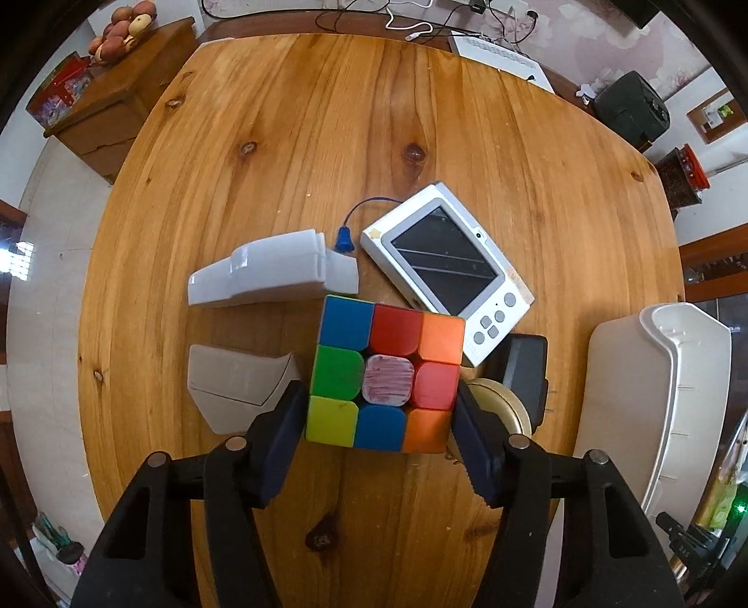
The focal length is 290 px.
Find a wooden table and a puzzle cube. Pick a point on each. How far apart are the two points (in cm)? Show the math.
Wooden table: at (328, 140), depth ≈ 16.6 cm
Puzzle cube: at (384, 372), depth ≈ 10.0 cm
Difference across the image ≈ 14.1 cm
Depth difference = 16.6 - 10.0 = 6.6 cm
Distance = √(difference across the image² + depth difference²) = √(14.1² + 6.6²) = 15.6 cm
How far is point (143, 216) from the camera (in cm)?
14.3
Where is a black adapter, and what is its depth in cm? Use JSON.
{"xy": [523, 365], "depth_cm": 14.1}
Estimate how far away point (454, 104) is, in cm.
18.5
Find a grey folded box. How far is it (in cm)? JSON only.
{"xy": [233, 387], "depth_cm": 12.0}
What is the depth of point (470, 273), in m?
0.14
